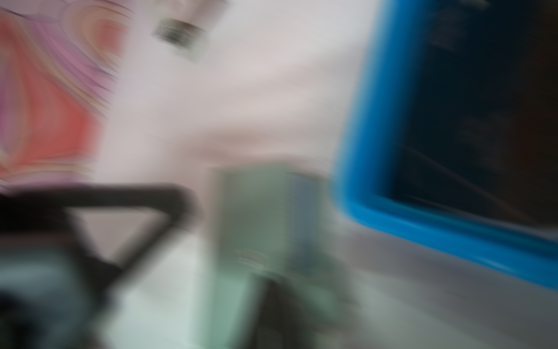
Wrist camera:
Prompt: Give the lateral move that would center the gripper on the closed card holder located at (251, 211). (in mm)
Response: Left by 9 millimetres

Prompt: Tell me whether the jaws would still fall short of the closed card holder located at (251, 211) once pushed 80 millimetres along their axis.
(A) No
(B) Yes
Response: A

